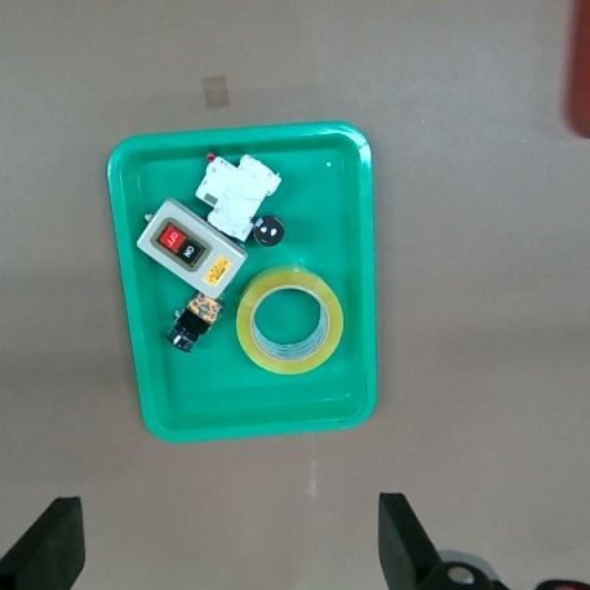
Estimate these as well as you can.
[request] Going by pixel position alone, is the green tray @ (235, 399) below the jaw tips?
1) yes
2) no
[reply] 2
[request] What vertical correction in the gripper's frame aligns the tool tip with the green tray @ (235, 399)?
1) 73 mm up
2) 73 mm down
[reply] 2
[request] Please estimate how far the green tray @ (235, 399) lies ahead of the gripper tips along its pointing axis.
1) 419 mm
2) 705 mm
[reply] 1
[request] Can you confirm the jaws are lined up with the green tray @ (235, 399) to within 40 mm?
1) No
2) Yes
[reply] 1
